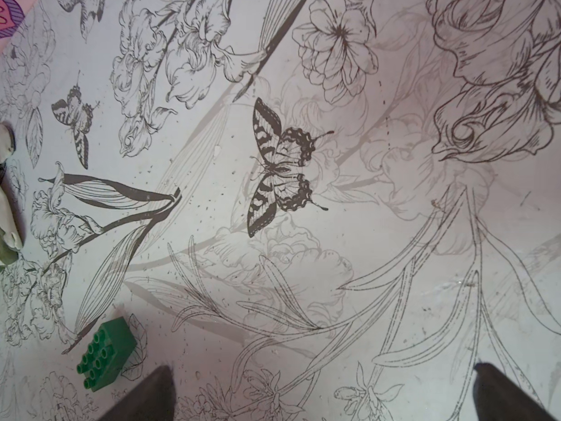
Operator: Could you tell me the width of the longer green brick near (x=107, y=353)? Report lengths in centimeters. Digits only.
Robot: 3.6
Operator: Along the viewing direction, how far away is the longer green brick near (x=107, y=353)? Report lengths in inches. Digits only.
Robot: 10.9
